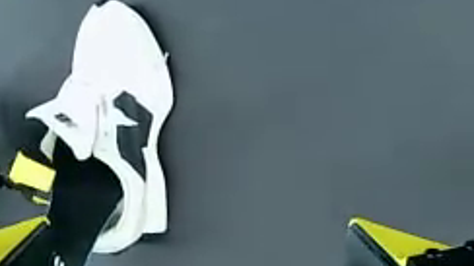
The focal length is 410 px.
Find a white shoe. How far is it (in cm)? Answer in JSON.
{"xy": [107, 113], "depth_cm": 41.4}
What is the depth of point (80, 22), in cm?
53.3
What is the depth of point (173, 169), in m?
0.475
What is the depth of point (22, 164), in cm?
36.5
